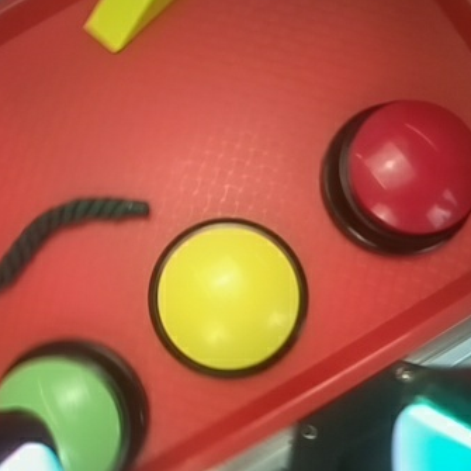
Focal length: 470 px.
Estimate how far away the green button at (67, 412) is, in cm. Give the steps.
Actual span ≈ 7.0 cm
Edges: (23, 363), (118, 467)
Apparent span = √((118 − 23)² + (467 − 363)²) = 141 px
Distance from the camera = focal length × actual span / apparent span = 470 × 7.0 / 141 = 23.3 cm
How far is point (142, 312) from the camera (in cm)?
26.3
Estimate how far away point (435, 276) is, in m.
0.264
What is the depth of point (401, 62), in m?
0.274
